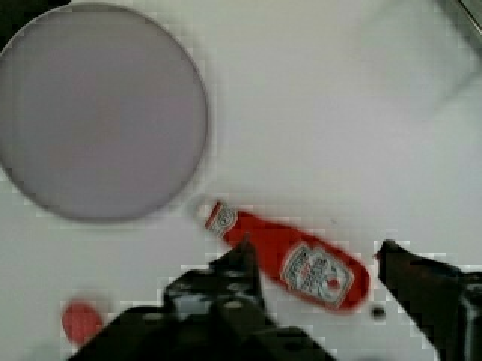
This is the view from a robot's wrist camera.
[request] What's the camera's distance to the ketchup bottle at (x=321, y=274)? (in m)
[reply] 0.494 m
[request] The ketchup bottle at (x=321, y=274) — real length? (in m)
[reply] 0.198 m
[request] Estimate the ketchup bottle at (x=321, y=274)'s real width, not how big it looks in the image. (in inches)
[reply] 2.4 in
